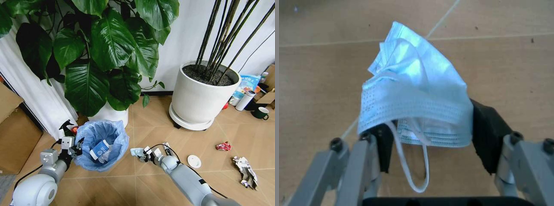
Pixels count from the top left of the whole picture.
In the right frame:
- farther from viewpoint the spot at pixel (513, 75) vs the spot at pixel (468, 189): spot at pixel (513, 75)
- shallower of the spot at pixel (492, 58) and the spot at pixel (438, 86): spot at pixel (438, 86)
- the spot at pixel (514, 25) depth (mm): 174
- straight-line distance the spot at pixel (492, 58) to the spot at pixel (468, 189) (mm): 112
